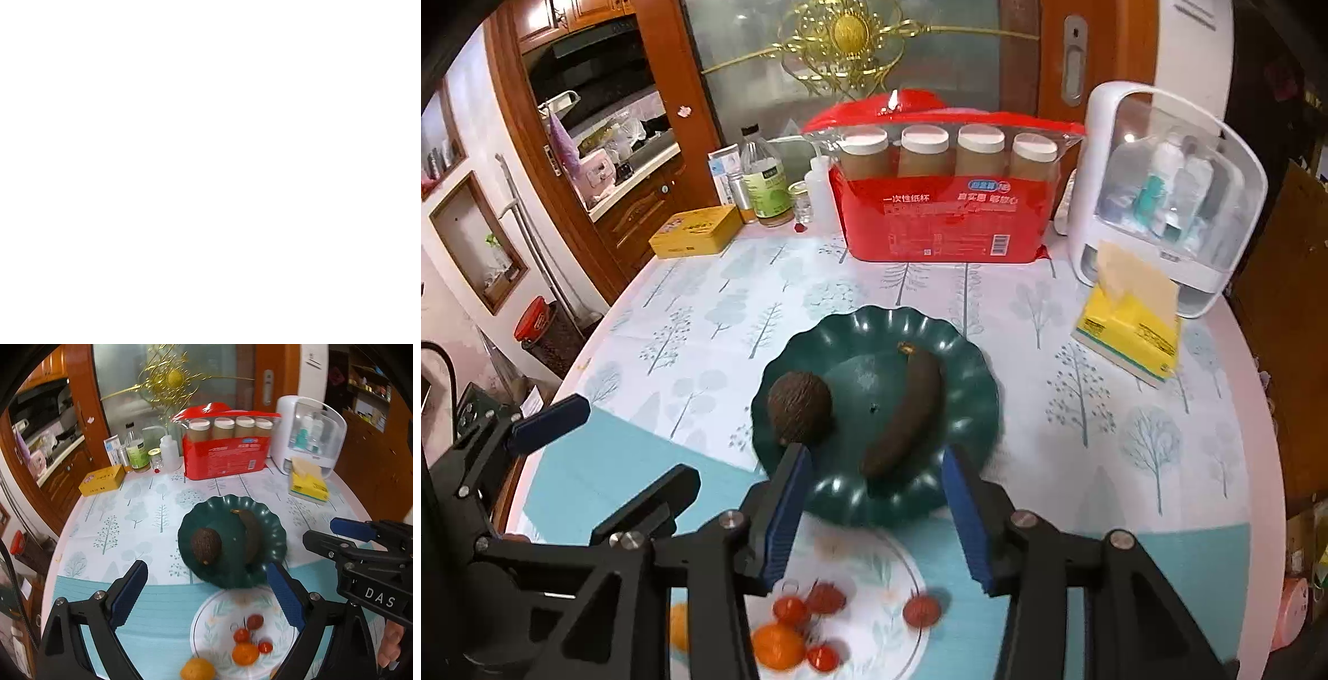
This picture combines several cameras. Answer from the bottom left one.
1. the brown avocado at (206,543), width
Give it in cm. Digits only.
5.7
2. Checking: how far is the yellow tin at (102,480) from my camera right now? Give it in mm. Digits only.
472
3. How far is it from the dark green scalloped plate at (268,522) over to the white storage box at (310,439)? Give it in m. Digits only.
0.369
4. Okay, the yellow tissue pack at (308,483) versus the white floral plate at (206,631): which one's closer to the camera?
white floral plate
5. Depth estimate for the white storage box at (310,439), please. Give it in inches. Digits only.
16.7
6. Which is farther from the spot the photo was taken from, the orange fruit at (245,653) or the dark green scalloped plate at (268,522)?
dark green scalloped plate
